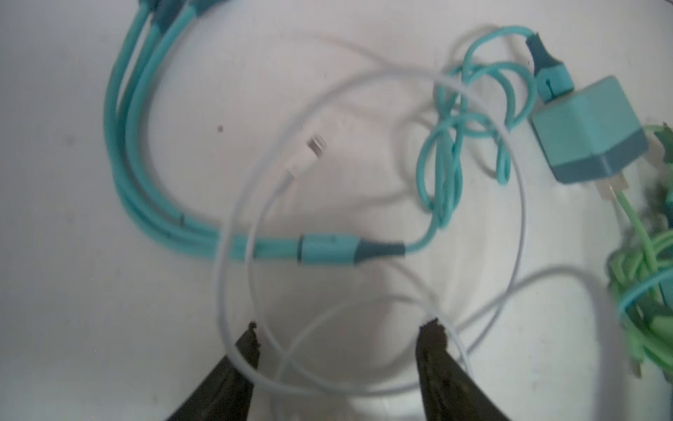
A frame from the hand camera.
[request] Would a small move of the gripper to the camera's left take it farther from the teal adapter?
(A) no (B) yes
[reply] B
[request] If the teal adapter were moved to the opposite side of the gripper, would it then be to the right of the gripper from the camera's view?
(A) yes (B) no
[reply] B
